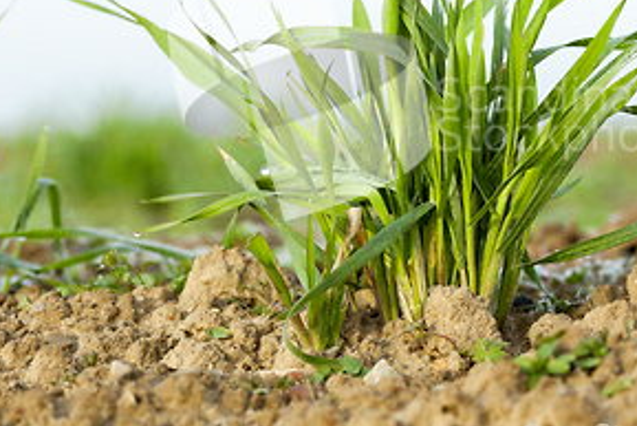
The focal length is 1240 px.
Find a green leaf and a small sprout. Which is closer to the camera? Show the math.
Green leaf: pixel (620, 237), depth ≈ 35.7 cm
Small sprout: pixel (563, 360), depth ≈ 28.1 cm
Compare the depths: 28.1 < 35.7
Closer: small sprout
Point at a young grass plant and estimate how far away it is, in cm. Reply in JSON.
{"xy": [433, 104], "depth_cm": 33.9}
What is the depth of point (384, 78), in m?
0.341
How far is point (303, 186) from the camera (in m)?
0.327
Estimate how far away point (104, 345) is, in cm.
35.0
